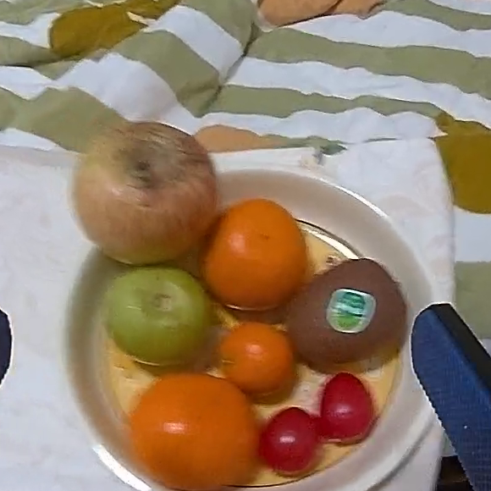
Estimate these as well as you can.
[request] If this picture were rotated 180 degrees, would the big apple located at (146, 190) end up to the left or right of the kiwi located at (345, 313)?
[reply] right
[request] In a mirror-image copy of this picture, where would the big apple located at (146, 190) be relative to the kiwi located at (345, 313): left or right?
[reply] right
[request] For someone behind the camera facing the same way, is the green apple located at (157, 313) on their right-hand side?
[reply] no
